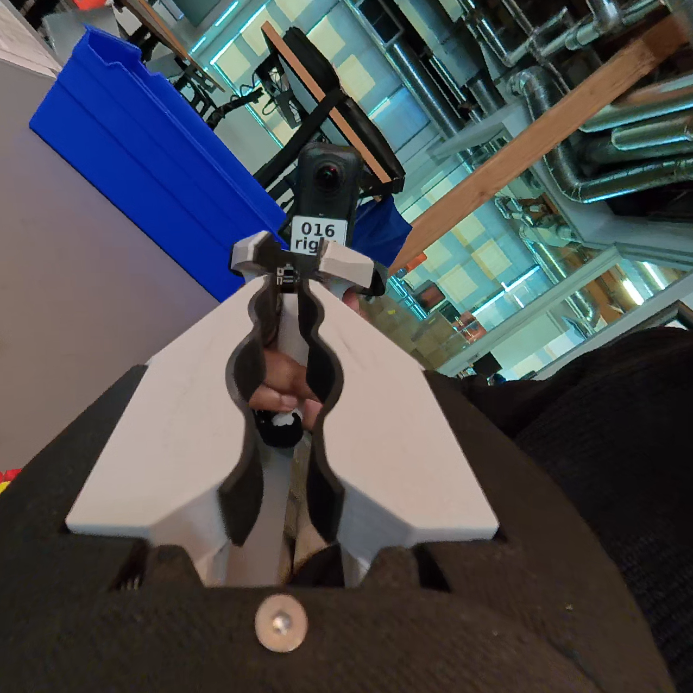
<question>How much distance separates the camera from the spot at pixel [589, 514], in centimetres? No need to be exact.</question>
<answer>The spot at pixel [589, 514] sits about 28 cm away.</answer>
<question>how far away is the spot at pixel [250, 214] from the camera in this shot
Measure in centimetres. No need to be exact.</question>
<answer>The depth is 42 cm.</answer>
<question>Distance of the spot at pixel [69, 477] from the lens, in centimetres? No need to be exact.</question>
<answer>The camera is 7 cm from the spot at pixel [69, 477].</answer>
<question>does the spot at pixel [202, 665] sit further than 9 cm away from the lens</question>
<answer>No</answer>
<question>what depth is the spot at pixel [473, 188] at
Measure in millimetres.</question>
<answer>About 2758 mm from the camera.</answer>
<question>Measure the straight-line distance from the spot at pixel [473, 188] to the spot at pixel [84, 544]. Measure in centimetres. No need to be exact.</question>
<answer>Estimated: 299 cm.</answer>
